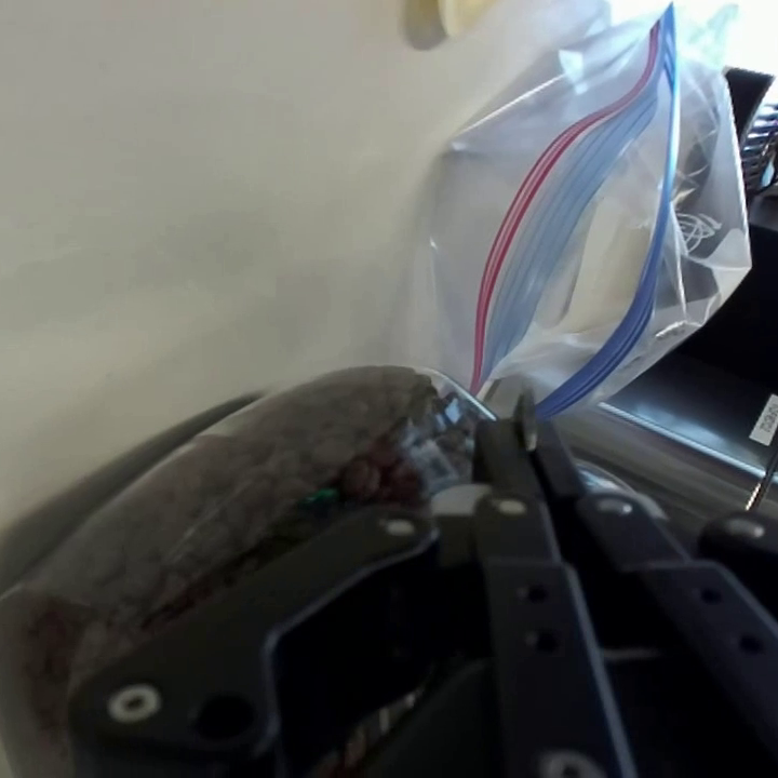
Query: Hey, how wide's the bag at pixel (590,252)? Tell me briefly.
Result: From the image, the width of the bag at pixel (590,252) is estimated at 13 cm.
